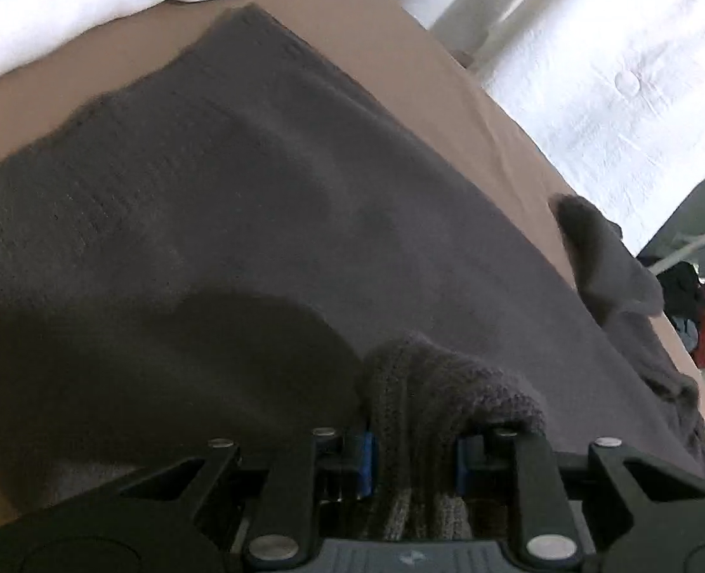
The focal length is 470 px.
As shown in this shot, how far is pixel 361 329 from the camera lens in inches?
8.71

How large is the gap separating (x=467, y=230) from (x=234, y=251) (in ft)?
0.577

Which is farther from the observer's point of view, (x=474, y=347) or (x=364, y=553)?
(x=474, y=347)

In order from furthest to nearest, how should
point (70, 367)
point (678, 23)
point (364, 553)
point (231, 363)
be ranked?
1. point (678, 23)
2. point (231, 363)
3. point (70, 367)
4. point (364, 553)

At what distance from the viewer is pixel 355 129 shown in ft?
0.975

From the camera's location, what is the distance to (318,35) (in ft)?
1.131

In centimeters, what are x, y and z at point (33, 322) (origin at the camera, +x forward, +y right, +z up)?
(13.4, -10.9, -1.0)

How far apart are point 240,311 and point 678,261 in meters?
1.081

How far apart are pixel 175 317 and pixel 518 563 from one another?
148 mm

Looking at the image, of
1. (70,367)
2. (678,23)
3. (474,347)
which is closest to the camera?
(70,367)

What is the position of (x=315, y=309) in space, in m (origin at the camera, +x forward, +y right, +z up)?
(0.212, -0.017, -0.010)

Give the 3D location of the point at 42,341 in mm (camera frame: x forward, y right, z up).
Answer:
(133, -105, -16)

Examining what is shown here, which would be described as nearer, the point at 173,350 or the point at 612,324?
the point at 173,350

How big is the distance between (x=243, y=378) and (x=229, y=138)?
12.7cm

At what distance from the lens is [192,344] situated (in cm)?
16.9

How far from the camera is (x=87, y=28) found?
19.9 cm

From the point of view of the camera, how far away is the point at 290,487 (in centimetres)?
8.0

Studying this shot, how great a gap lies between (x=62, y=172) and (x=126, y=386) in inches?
3.74

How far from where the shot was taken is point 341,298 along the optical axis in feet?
0.735

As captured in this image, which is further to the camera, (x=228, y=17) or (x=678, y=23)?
(x=678, y=23)

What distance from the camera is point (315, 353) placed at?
20.0 cm

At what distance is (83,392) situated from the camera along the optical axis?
13.5 cm

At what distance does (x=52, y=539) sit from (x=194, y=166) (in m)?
0.183
